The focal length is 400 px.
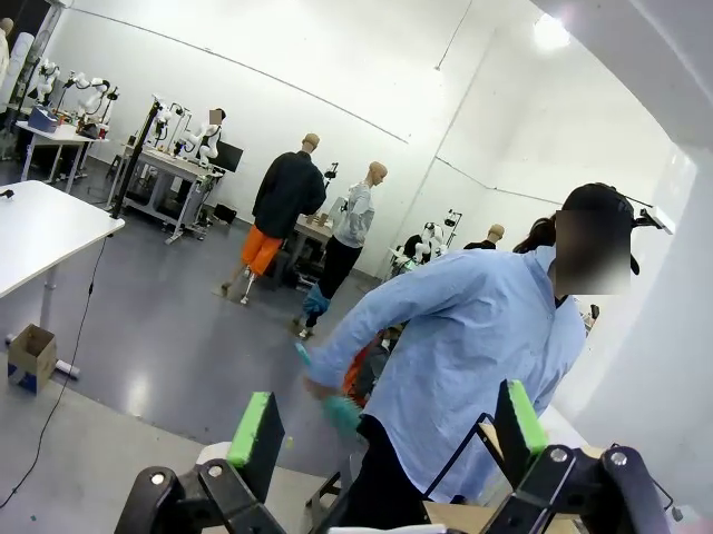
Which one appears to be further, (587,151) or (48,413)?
(587,151)

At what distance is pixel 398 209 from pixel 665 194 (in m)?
4.310

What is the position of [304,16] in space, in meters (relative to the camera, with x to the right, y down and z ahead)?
(-0.746, -3.691, 4.939)

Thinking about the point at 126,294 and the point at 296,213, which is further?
the point at 296,213

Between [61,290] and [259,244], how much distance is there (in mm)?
1681

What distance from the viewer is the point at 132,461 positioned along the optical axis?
1.423 meters

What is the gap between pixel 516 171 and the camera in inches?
225.95

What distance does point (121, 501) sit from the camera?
47.48 inches

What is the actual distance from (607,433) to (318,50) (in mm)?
5591

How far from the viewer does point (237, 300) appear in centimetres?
343.4

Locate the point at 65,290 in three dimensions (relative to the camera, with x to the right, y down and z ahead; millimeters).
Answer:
(-1964, 120, 2218)

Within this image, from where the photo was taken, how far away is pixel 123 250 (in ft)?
10.415

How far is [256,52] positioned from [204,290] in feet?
12.169

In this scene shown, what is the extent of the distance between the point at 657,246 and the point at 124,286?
11.580 ft

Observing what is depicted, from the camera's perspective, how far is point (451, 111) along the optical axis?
18.463 feet

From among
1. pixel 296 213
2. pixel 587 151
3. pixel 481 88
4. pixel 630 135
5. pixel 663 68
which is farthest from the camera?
pixel 481 88

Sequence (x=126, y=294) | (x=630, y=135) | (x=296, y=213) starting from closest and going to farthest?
(x=126, y=294) < (x=296, y=213) < (x=630, y=135)

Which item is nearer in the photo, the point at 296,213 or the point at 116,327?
the point at 116,327

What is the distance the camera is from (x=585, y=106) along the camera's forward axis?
15.325 feet

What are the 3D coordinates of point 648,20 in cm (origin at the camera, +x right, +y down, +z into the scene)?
(117.0, -101.3, 106.1)

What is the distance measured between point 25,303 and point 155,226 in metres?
2.293

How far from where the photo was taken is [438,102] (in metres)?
5.558

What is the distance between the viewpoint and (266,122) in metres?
5.313
